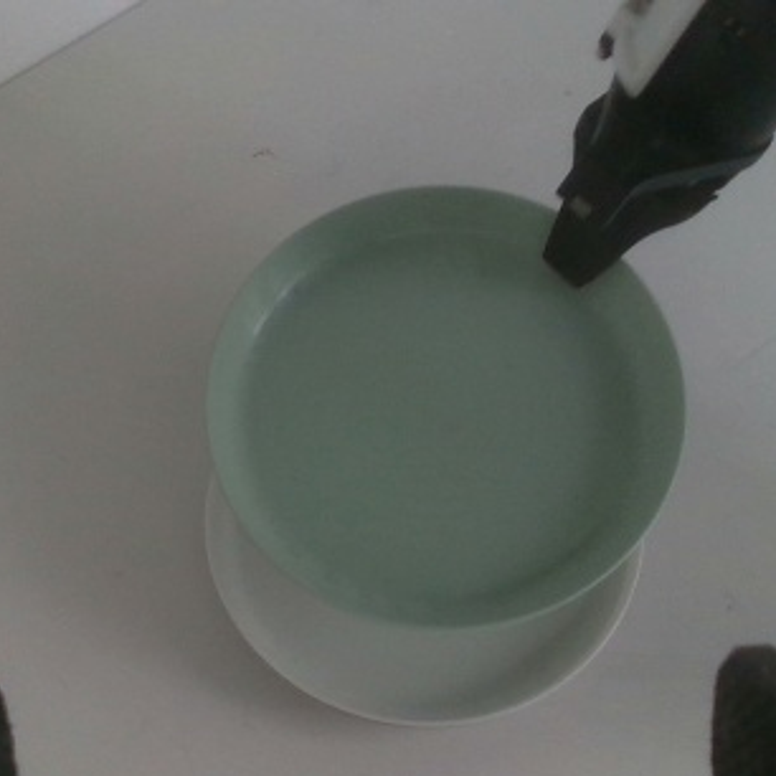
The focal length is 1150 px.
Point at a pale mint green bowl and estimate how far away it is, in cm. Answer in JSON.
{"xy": [442, 404], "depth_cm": 45.7}
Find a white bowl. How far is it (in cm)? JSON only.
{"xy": [282, 632], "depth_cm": 48.6}
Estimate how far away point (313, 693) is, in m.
0.464
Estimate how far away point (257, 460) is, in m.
0.452
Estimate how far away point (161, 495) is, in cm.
53.1
